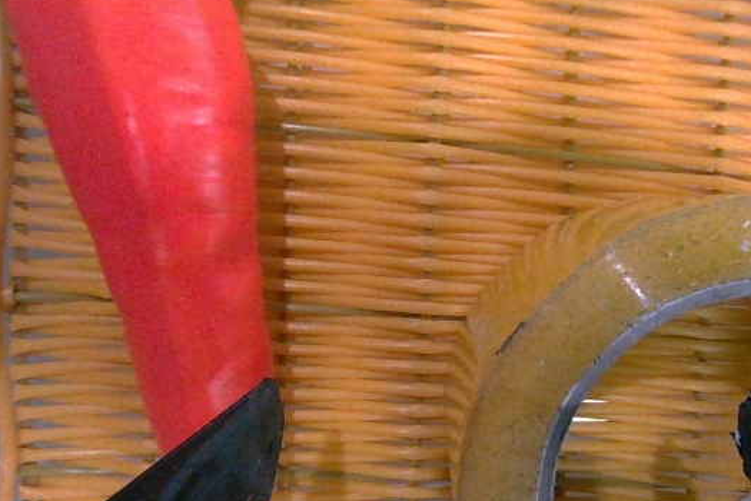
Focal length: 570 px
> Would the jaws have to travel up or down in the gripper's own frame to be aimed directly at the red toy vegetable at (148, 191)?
up
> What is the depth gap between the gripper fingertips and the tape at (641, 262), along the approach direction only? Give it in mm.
6
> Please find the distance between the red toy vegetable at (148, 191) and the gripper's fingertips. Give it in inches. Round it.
3
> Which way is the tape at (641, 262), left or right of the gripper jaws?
right
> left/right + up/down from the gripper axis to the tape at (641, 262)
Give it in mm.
22 to the right, 25 up
